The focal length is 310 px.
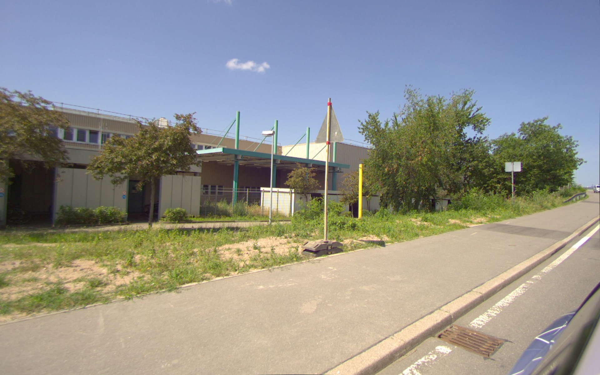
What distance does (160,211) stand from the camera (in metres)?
18.1

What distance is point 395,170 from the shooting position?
1728 centimetres

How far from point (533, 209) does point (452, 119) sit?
249 inches

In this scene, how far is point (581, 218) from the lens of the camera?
46.0 ft

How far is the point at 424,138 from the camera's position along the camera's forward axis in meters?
14.8

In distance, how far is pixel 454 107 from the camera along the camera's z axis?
55.8 ft

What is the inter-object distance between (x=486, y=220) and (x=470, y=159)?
7597 mm

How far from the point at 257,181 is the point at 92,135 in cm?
2200

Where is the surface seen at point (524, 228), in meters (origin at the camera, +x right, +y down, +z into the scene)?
(7.47, 1.40, 10.14)

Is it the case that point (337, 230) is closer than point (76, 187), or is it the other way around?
point (337, 230)

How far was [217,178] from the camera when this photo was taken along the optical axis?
42.0 metres

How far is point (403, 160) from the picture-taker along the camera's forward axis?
1562cm

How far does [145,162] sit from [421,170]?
561 inches

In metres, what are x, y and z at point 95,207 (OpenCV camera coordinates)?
(-10.34, 1.16, 16.01)

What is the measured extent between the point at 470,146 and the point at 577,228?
27.2 feet

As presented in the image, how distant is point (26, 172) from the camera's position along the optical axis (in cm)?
1806

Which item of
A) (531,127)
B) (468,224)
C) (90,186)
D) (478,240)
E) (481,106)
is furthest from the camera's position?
(531,127)

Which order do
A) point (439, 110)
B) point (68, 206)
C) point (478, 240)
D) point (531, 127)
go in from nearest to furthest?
1. point (478, 240)
2. point (68, 206)
3. point (439, 110)
4. point (531, 127)

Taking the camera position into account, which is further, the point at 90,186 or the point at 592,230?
the point at 90,186

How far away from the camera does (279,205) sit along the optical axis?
2623 cm

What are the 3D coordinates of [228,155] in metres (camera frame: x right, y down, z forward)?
(-6.51, -2.68, 29.95)

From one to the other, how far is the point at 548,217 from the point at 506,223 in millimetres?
4594

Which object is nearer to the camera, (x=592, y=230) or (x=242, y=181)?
(x=592, y=230)
